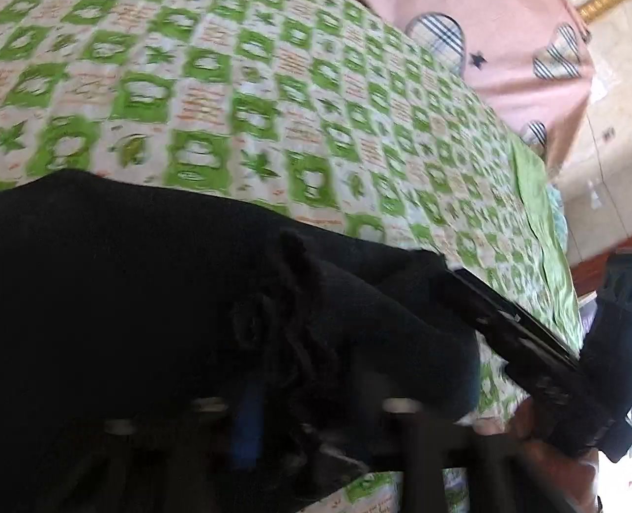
closer to viewer the point at [159, 359] vs the point at [298, 41]	The point at [159, 359].
farther target (the point at [174, 71], the point at [301, 347])	The point at [174, 71].
closer: the point at [362, 65] or the point at [386, 316]	The point at [386, 316].
